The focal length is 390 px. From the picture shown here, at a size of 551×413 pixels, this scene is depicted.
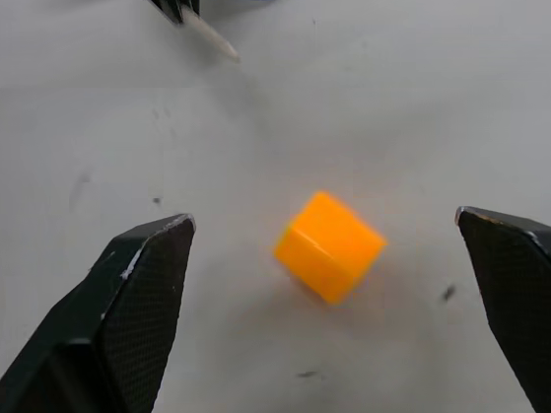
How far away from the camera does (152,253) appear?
7.5cm

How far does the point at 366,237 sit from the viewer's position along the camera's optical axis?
128 millimetres

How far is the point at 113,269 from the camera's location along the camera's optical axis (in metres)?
0.067

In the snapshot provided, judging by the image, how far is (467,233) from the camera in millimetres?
97

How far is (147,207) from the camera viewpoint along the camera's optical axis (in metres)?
0.168

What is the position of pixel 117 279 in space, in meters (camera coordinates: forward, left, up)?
(0.065, 0.026, -0.012)

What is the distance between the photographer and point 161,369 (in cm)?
8.0

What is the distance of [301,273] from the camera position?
0.429ft

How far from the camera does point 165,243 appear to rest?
0.082 metres

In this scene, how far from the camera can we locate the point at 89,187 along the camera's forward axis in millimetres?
176

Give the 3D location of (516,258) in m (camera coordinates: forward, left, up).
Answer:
(0.074, -0.047, -0.010)

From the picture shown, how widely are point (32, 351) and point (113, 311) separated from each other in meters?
0.012

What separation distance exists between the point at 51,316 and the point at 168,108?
14.5 centimetres

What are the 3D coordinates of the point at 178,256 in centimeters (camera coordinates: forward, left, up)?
(9.1, 2.3, -1.2)
